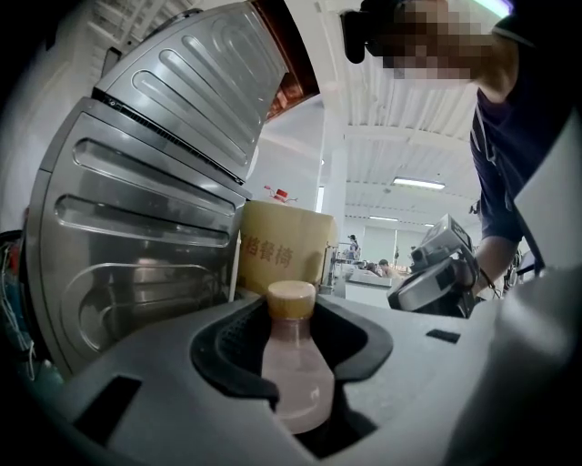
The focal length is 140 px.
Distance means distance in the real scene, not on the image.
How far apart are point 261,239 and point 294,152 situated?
114.1 centimetres

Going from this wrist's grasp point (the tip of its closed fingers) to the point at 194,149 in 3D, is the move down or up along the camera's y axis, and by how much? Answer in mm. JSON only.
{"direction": "up", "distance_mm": 243}

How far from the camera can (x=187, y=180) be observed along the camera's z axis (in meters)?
0.258

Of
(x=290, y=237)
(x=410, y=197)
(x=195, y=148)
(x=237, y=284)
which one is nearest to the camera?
(x=195, y=148)

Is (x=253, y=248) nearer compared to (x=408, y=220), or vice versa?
(x=253, y=248)

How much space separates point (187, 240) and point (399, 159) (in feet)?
10.863

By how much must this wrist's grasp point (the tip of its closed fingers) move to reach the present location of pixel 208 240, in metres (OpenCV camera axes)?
(-0.232, -0.026, 0.230)

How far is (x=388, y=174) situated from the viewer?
8.791 ft

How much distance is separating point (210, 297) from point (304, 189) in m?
1.124

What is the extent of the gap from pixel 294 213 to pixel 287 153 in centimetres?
108.0

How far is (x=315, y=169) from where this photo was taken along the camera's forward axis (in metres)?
1.235

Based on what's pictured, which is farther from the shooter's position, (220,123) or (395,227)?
(395,227)

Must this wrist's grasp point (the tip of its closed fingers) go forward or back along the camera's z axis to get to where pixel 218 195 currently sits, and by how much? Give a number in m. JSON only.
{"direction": "forward", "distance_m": 0.239}

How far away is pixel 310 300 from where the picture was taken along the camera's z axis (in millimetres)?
90

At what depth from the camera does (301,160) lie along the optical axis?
51.14 inches

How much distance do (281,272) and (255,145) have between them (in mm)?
532

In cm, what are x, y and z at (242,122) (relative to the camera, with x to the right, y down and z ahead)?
(-16.0, -35.7, 36.7)

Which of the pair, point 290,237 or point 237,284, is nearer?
point 290,237

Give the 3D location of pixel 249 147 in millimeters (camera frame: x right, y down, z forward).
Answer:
(-146, -293, 430)

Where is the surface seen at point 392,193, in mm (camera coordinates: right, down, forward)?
(2970, -1101, 3412)

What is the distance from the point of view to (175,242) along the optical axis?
0.823 ft

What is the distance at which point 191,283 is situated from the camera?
0.961 feet

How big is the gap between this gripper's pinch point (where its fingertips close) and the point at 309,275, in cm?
47.5

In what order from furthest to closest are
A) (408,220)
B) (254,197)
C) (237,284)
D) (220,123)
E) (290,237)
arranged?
(408,220), (254,197), (237,284), (290,237), (220,123)

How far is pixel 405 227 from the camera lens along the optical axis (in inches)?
167.38

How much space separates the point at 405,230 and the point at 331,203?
4263 mm

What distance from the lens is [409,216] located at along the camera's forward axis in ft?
13.305
